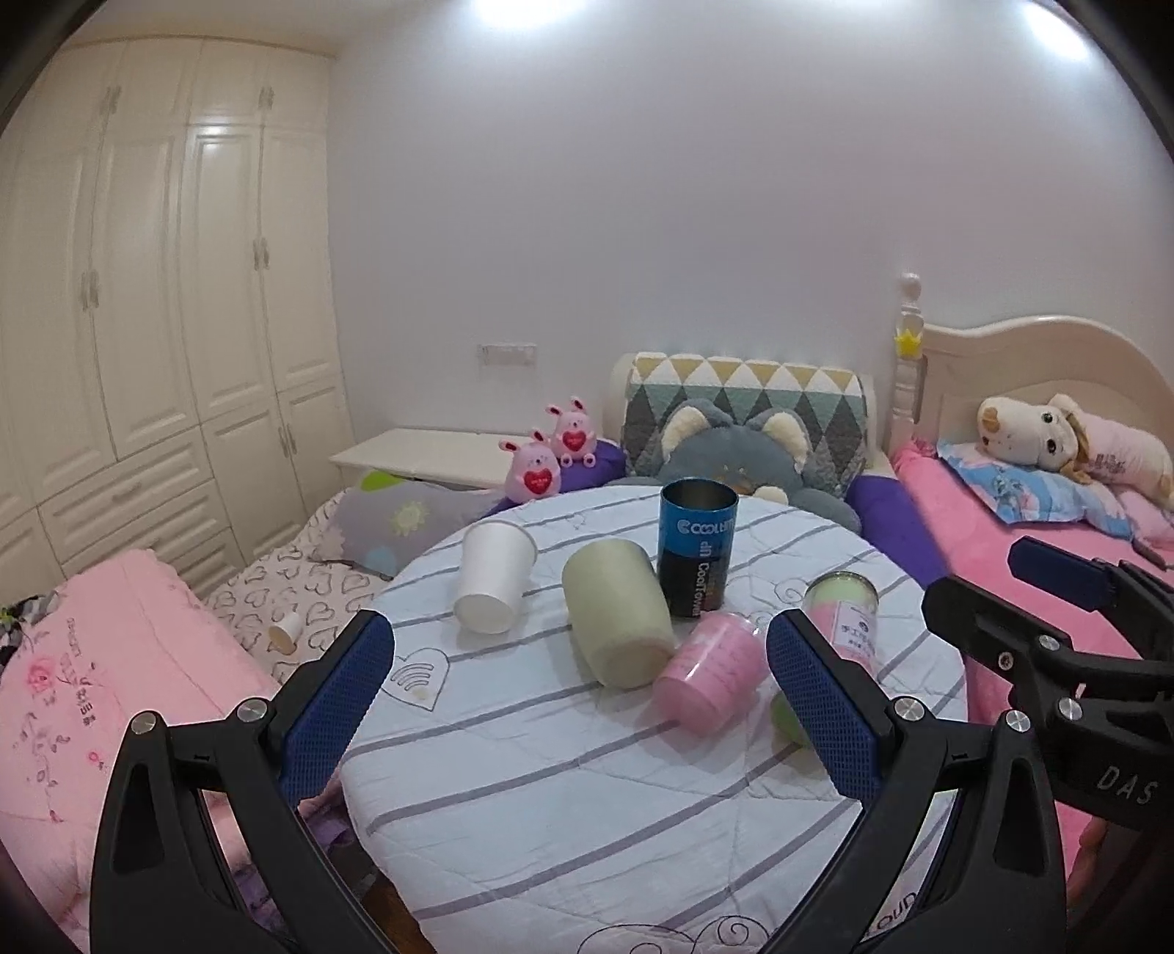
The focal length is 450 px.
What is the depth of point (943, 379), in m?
0.954
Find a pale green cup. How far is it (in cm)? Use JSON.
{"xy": [617, 611], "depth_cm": 30.9}
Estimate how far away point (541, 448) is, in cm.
89.9
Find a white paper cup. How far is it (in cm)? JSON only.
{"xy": [494, 578], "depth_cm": 36.6}
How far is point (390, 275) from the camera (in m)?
1.625
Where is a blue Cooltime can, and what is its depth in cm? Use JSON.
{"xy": [695, 549], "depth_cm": 35.1}
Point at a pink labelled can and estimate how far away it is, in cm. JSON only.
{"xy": [844, 617], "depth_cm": 26.4}
